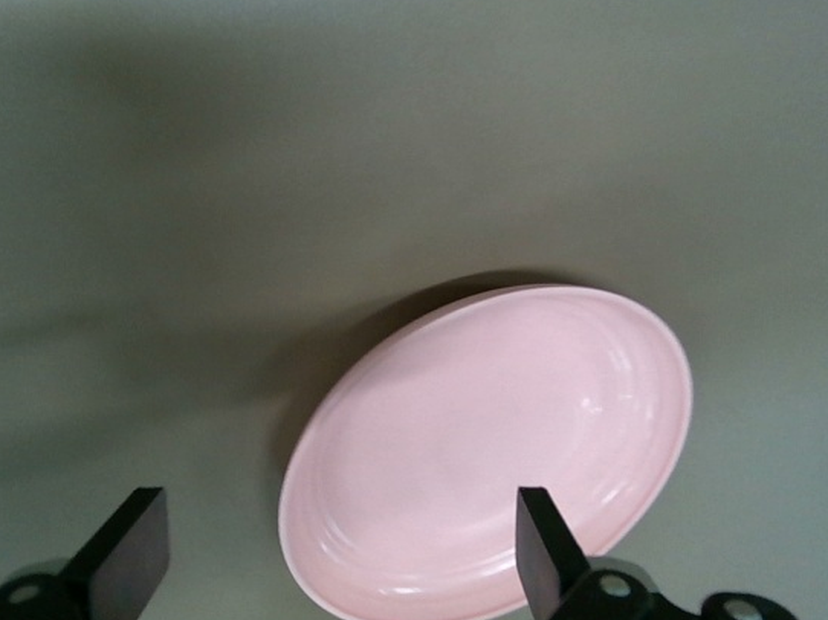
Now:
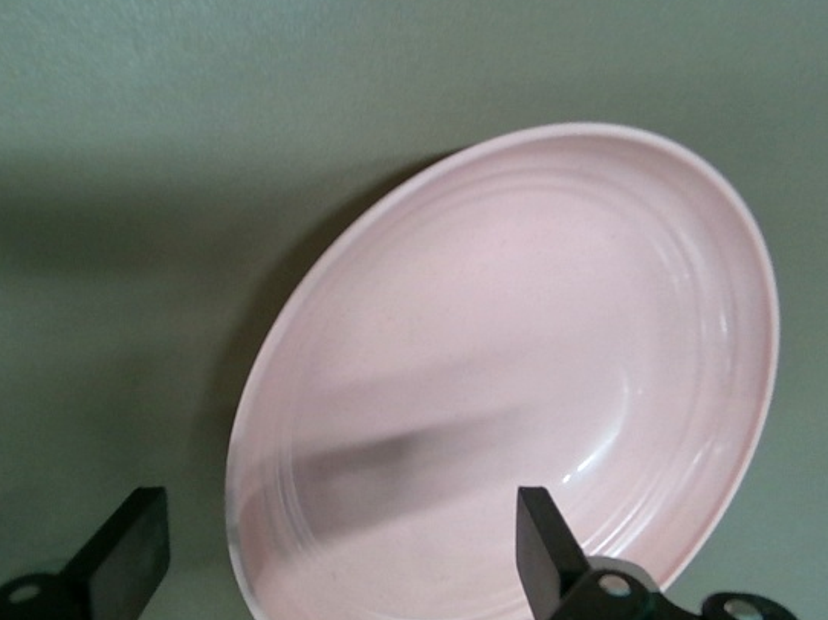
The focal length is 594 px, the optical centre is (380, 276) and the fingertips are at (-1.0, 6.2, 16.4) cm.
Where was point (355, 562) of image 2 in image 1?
[367, 539]
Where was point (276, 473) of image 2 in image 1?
[311, 489]
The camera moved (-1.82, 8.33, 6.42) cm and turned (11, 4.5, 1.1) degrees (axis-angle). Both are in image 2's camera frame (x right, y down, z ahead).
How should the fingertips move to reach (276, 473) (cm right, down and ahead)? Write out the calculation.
Same point in image 1: (311, 489)
Lens distortion: small
With the camera's turn undone = (311, 489) rotated by (-11, -4.5, -1.1) degrees = (260, 635)
Disparity in y = 635 − 473 = 162 px
Pixels from centre = 635 − 276 = 359 px
Depth = (focal length × move down − pixels from centre × move ahead) / disparity = (594 × 8.33 − 359 × 6.42) / 162 = (4948.02 − 2304.78) / 162 = 2643.24 / 162 = 16.3 cm
Right of the camera = (x − centre x) × depth / focal length = (276 − 380) × 16.3 / 594 = -2.9 cm
Down from the camera = (y − centre y) × depth / focal length = (473 − 276) × 16.3 / 594 = 5.4 cm
Offset = (right, down, depth) − fingertips = (-2.9, 5.4, 16.3) − (-1.0, 6.2, 16.4) = (-1.9, -0.8, -0.1) cm
Between the fingers? yes
